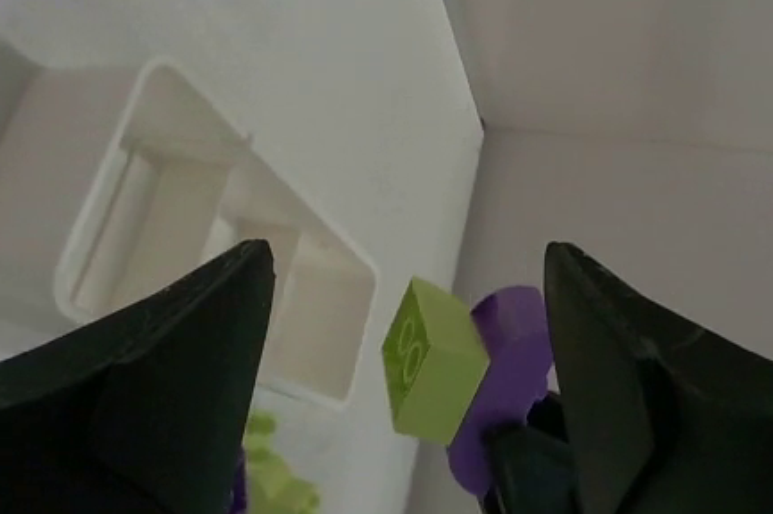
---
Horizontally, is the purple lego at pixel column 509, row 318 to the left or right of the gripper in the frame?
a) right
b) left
a)
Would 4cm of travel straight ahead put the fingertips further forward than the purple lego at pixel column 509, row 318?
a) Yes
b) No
a)
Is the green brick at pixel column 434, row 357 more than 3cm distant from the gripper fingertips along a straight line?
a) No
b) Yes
b)
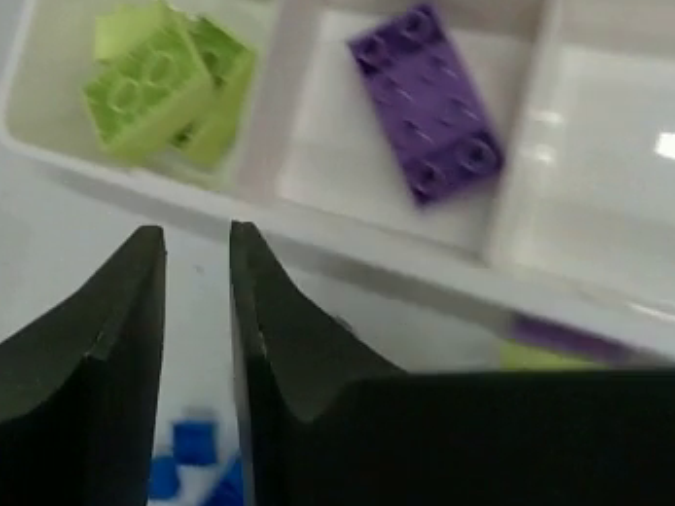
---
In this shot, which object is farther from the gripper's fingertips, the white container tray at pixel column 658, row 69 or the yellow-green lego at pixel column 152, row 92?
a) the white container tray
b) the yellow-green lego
a)
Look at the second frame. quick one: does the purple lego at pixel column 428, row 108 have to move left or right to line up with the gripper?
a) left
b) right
a)
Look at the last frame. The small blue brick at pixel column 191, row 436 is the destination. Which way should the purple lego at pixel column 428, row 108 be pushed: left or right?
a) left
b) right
a)
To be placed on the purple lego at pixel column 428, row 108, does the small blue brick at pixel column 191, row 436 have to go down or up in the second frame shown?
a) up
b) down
a)
